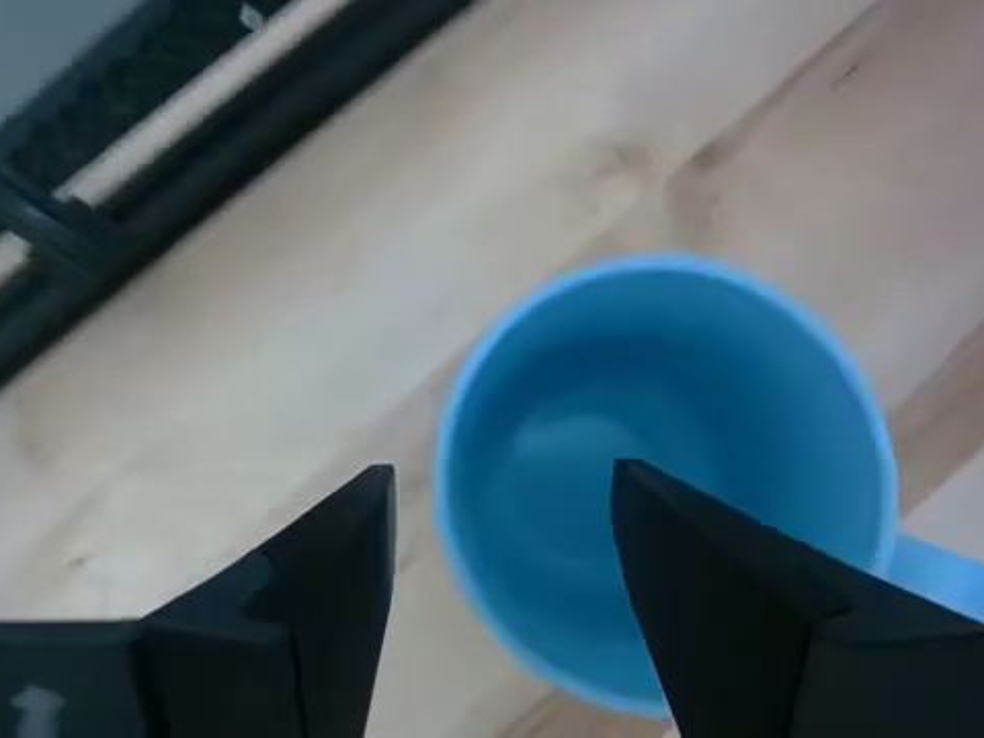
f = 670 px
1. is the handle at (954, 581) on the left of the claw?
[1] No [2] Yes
1
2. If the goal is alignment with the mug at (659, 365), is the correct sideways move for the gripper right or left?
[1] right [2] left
1
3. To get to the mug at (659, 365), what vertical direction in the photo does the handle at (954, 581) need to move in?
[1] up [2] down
1
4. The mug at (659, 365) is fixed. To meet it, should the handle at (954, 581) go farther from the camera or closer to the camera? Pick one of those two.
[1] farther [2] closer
1
